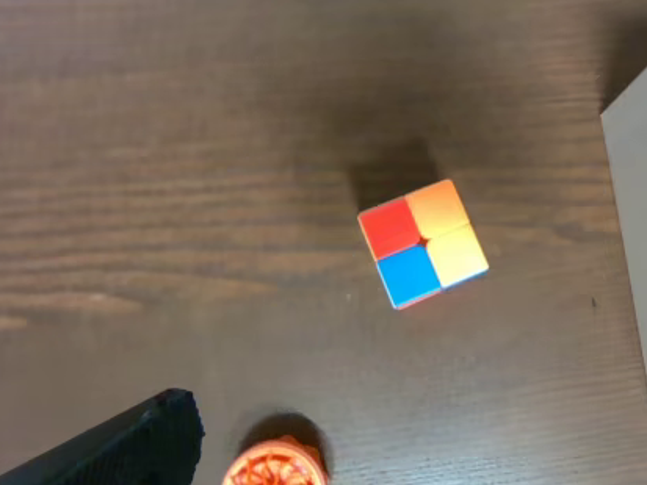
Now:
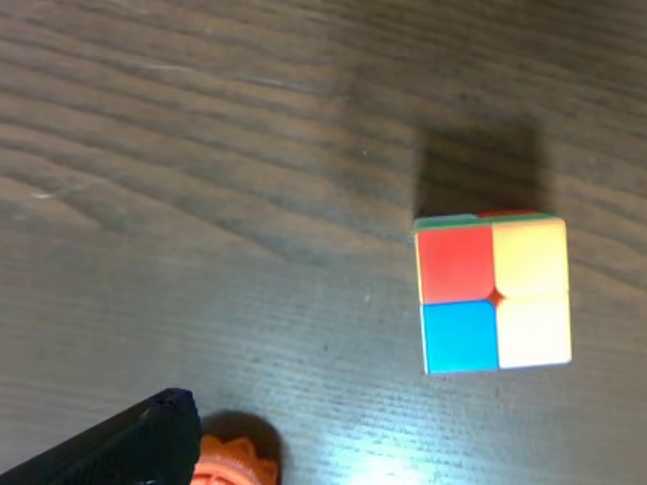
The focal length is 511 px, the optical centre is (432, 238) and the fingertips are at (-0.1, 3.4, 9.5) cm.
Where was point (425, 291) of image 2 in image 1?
[376, 252]
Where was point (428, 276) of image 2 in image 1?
[375, 242]
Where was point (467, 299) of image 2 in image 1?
[405, 248]
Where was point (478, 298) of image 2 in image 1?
[412, 245]
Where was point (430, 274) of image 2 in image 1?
[376, 240]
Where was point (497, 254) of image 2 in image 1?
[415, 213]
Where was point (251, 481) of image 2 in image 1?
[300, 453]
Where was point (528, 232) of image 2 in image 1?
[431, 193]
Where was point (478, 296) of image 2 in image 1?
[412, 244]
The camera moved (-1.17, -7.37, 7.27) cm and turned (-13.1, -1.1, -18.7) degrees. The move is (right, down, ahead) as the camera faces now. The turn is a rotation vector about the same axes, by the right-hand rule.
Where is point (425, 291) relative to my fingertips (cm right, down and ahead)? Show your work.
In image 1: (376, 252)
Lens distortion: small
With the camera's turn undone = (376, 252) rotated by (13.1, 1.1, 18.7) degrees = (402, 118)
Disparity in y = 118 - 291 = -173 px
Pixels from centre = 118 - 238 = -120 px
Depth = (focal length * move down - pixels from centre * move ahead) / disparity = (511 * (-7.37) - (-120) * 7.27) / (-173) = (-3766.07 - (-872.4)) / (-173) = -2893.67 / (-173) = 16.7 cm
Right of the camera = (x - centre x) * depth / focal length = (425 - 432) * 16.7 / 511 = -0.2 cm
Down from the camera = (y - centre y) * depth / focal length = (291 - 238) * 16.7 / 511 = 1.7 cm
From the fingertips = (right, down, depth) - fingertips = (-0.2, 1.7, 16.7) - (-0.1, 3.4, 9.5) = (-0.1, -1.7, 7.2) cm
If I closed now, would that point be between the fingertips? no
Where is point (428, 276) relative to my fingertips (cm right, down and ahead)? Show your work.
In image 1: (375, 242)
Lens distortion: small
With the camera's turn undone = (375, 242) rotated by (13.1, 1.1, 18.7) degrees = (404, 108)
Disparity in y = 108 - 276 = -168 px
Pixels from centre = 108 - 238 = -130 px
Depth = (focal length * move down - pixels from centre * move ahead) / disparity = (511 * (-7.37) - (-130) * 7.27) / (-168) = (-3766.07 - (-945.1)) / (-168) = -2820.97 / (-168) = 16.8 cm
Right of the camera = (x - centre x) * depth / focal length = (428 - 432) * 16.8 / 511 = -0.1 cm
Down from the camera = (y - centre y) * depth / focal length = (276 - 238) * 16.8 / 511 = 1.2 cm
From the fingertips = (right, down, depth) - fingertips = (-0.1, 1.2, 16.8) - (-0.1, 3.4, 9.5) = (0.0, -2.2, 7.3) cm
If I closed now, would that point be between the fingertips? no
